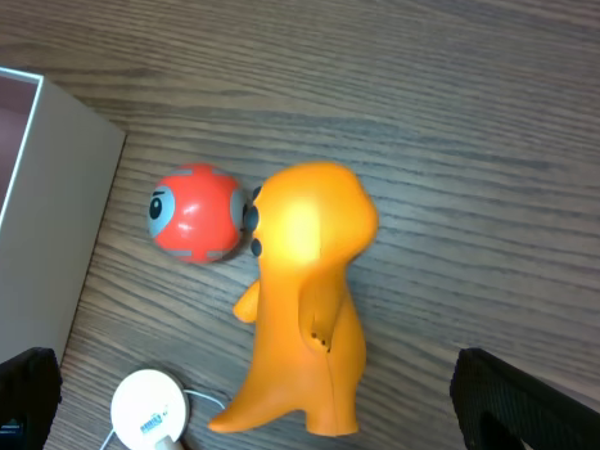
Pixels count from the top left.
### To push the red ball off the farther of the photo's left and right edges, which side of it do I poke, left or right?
left

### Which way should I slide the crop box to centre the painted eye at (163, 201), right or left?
left

